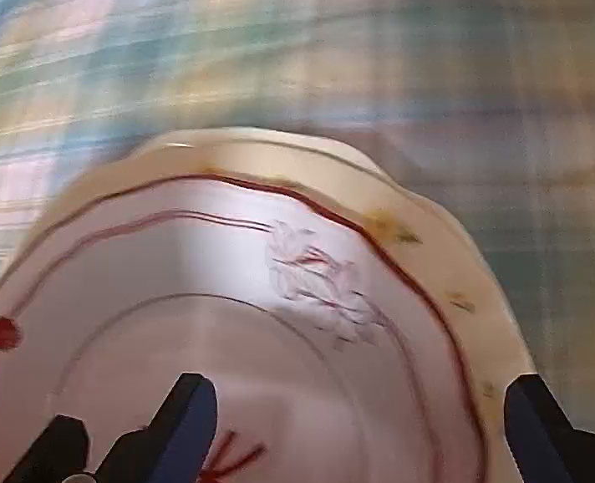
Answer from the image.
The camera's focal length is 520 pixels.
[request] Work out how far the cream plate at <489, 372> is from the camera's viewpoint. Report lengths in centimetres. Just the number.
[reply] 13.4
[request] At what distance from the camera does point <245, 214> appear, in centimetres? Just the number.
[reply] 16.4
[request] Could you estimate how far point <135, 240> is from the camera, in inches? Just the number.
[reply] 6.8
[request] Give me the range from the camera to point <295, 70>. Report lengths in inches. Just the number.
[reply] 9.3
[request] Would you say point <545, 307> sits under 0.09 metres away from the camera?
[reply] no
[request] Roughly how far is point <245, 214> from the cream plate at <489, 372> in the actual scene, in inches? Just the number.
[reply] 3.5
